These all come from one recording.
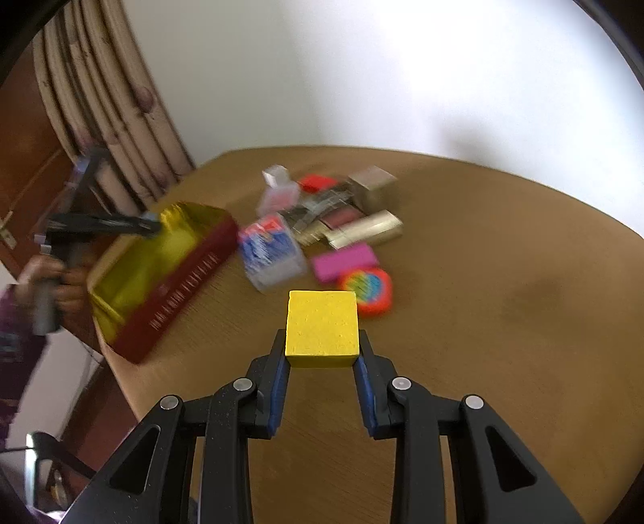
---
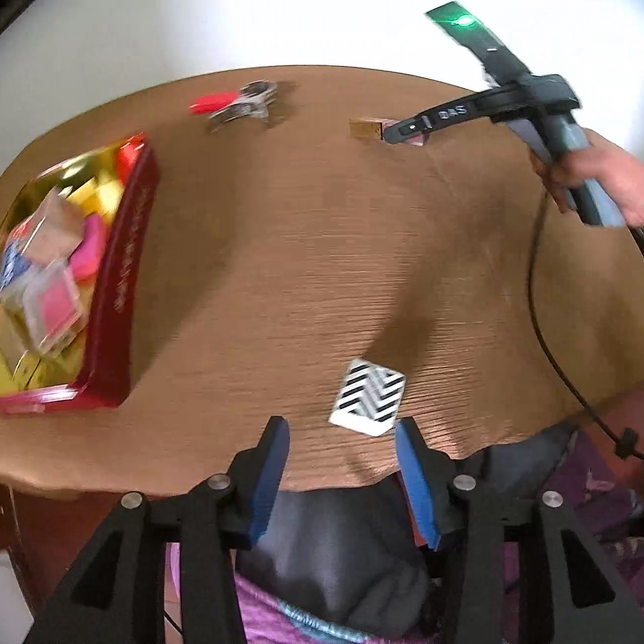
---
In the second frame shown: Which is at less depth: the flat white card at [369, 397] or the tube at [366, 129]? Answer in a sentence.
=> The flat white card is closest.
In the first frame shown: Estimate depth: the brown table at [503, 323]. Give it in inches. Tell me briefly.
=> Close to 8.2 in.
